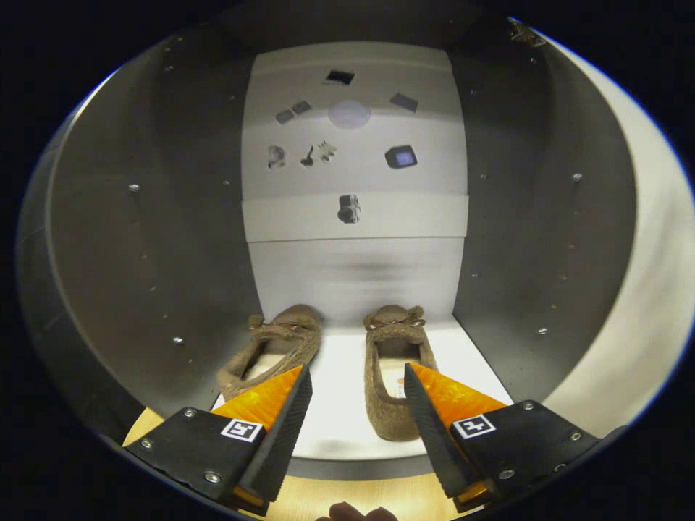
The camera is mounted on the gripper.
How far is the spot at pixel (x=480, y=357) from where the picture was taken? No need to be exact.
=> 26 centimetres from the camera.
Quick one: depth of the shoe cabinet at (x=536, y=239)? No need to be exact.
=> The shoe cabinet at (x=536, y=239) sits about 17 centimetres away.
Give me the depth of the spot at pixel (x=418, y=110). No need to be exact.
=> 27 centimetres from the camera.
